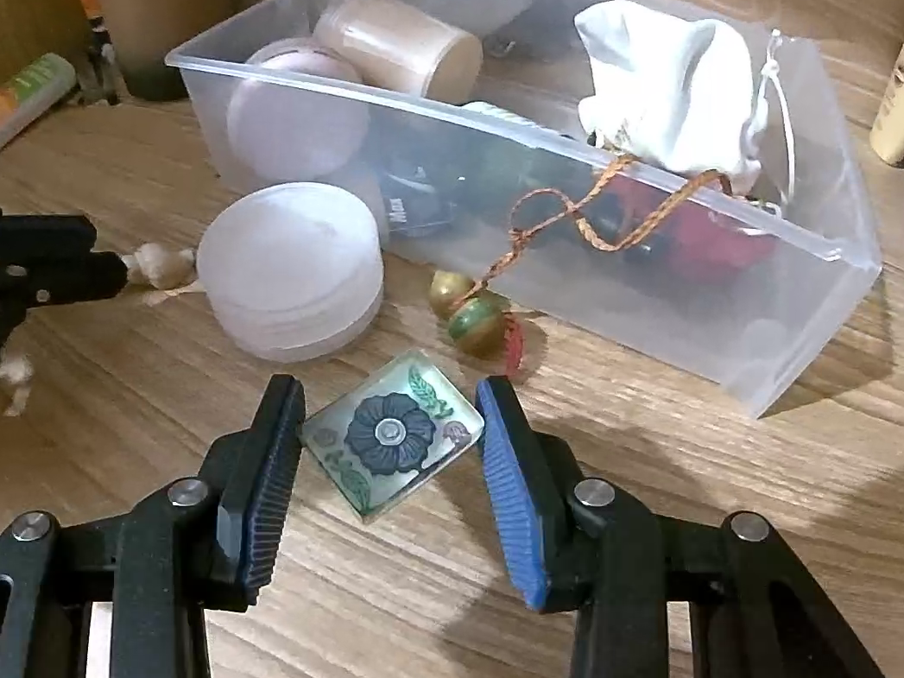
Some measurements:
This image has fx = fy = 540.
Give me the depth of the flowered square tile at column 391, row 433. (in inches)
4.4 inches

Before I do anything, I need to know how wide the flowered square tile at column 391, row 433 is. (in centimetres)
3.4 centimetres

